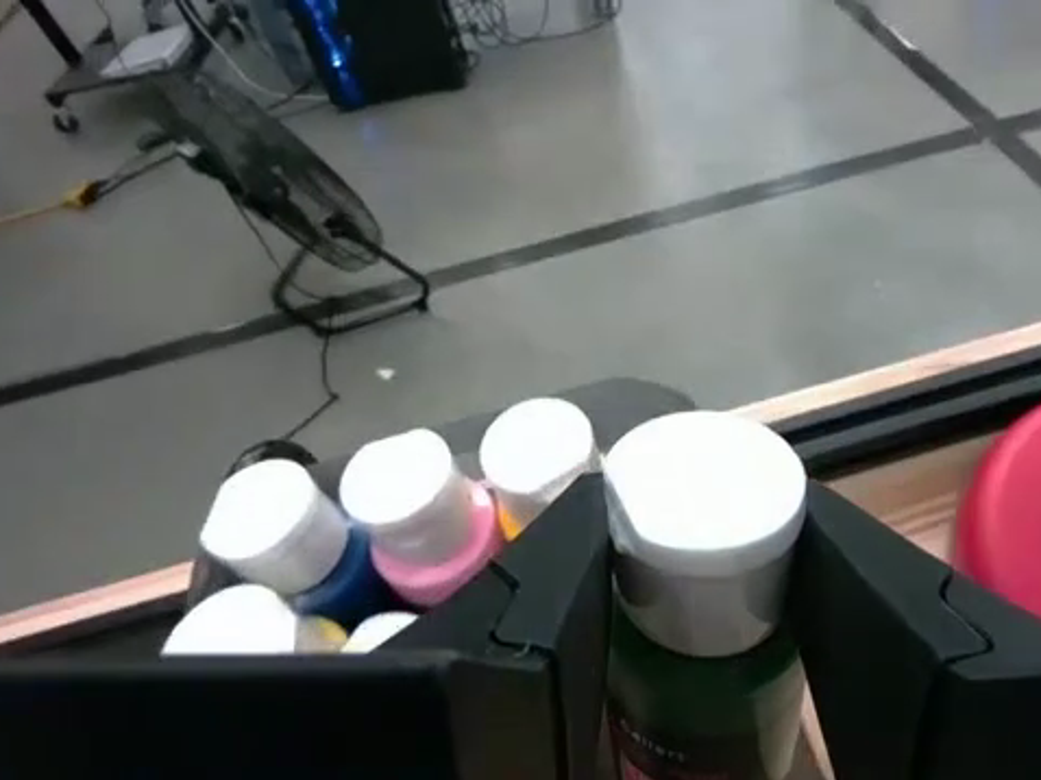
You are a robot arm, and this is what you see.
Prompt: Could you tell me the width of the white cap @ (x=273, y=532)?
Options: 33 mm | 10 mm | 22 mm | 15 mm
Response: 33 mm

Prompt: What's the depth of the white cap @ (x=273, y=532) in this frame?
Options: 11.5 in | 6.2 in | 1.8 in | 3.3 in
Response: 6.2 in

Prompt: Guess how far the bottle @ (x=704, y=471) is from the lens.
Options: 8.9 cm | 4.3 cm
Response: 8.9 cm

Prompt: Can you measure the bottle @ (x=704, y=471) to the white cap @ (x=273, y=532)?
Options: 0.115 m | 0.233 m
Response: 0.115 m

